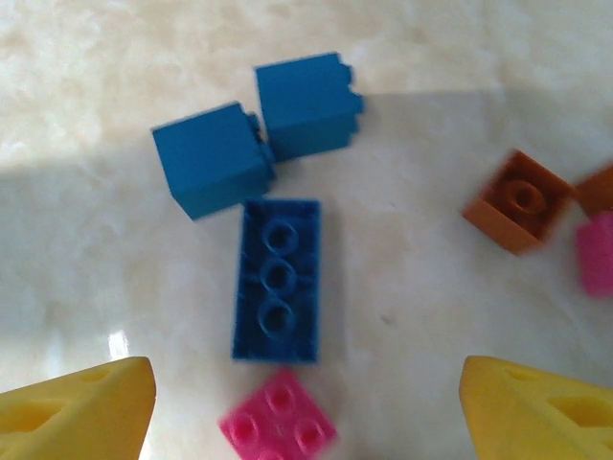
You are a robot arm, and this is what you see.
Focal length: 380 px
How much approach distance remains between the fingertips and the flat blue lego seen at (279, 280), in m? Looking down the gripper's axis, the fingertips are behind the flat blue lego seen at (279, 280) by 0.058 meters.
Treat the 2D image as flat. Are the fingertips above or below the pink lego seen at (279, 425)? In the 2D image, the fingertips are above the pink lego seen at (279, 425).
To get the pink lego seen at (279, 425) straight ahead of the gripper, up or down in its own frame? In the gripper frame, the vertical direction toward the pink lego seen at (279, 425) is down.
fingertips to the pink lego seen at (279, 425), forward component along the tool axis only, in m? Ignoring sideways offset, the pink lego seen at (279, 425) is ahead of the fingertips along the approach axis by 0.020 meters.
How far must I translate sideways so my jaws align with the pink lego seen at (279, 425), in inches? I need to move sideways to line up with the pink lego seen at (279, 425), and the move is 0.4 inches to the left.
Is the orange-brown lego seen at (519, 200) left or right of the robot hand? To grasp the orange-brown lego seen at (519, 200), the jaws have to slide right.
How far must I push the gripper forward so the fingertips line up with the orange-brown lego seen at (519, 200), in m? Depth-wise, along the approach, the orange-brown lego seen at (519, 200) lies in front of the fingers by 0.083 meters.
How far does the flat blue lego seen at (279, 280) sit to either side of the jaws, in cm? Measured left/right from the fingertips, the flat blue lego seen at (279, 280) sits 1.1 centimeters to the left.
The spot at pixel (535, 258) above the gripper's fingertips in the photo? Yes.
